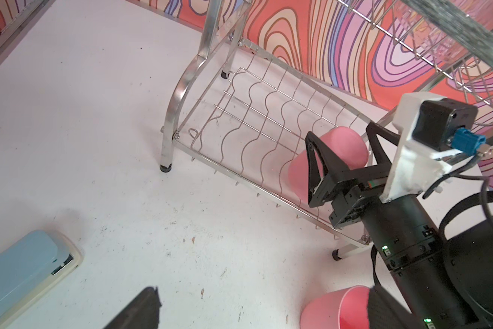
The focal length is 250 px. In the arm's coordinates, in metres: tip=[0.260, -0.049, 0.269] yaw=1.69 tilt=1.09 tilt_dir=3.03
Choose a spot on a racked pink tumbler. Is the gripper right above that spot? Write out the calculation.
Racked pink tumbler: pixel (341, 144)
Where the gripper would land: (171, 326)
Gap right in the picture ~ 0.153 m
Gap up in the picture ~ 0.177 m
Picture right, in the arm's axes = (cos(yaw), sin(yaw)) = (cos(1.69), sin(1.69)) = (-0.119, 0.993)
Picture up, in the arm's axes = (-sin(yaw), cos(yaw)) = (-0.993, -0.119)
Move = gap right * picture right + gap up * picture up = 0.153 * (-0.119, 0.993) + 0.177 * (-0.993, -0.119) = (-0.194, 0.131) m
Target = tip + move = (0.260, -0.049) + (-0.194, 0.131) = (0.066, 0.082) m
Length of the move = sqrt((-0.194)**2 + 0.131**2) = 0.234 m
Lined up (within 0.02 m)? 0.234 >= 0.02, so no
